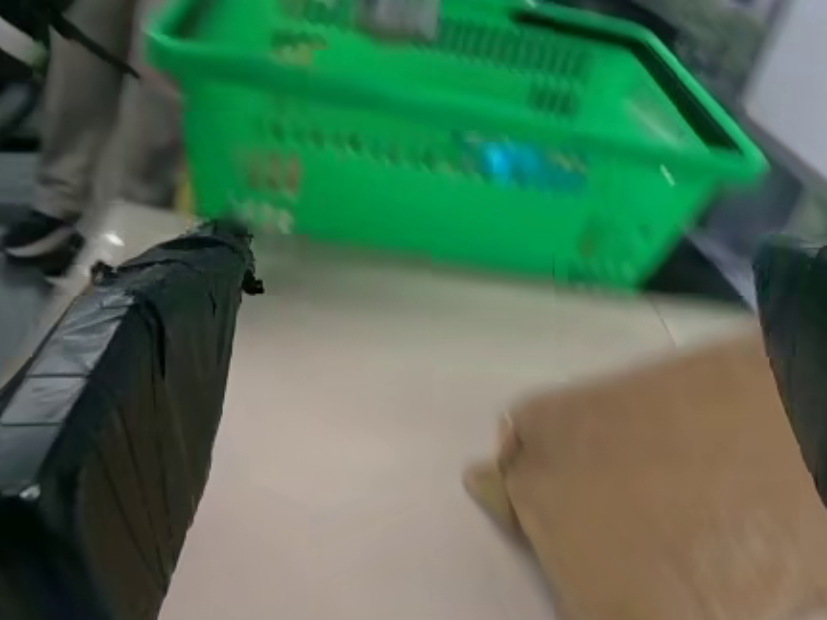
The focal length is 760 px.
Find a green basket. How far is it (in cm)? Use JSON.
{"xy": [396, 125], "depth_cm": 47.1}
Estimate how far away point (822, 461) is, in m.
0.084
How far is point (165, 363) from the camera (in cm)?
7.0
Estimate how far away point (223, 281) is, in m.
0.087
